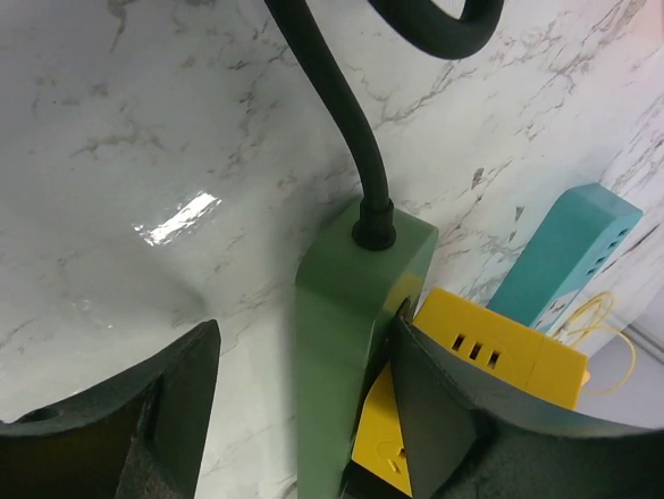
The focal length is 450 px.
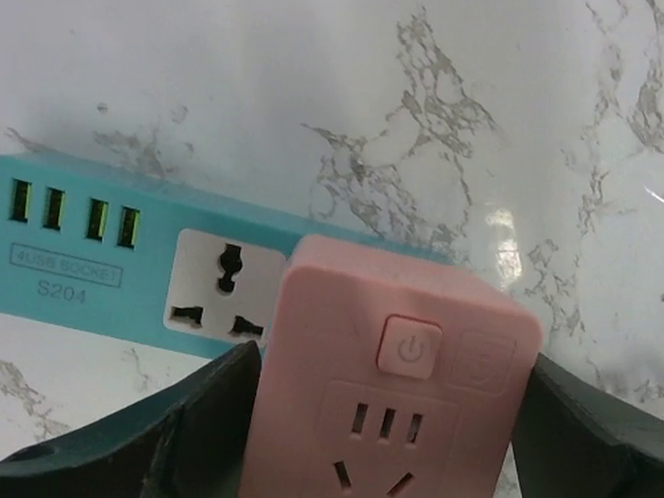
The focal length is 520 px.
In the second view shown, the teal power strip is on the left.
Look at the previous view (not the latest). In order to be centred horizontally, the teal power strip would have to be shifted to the left.
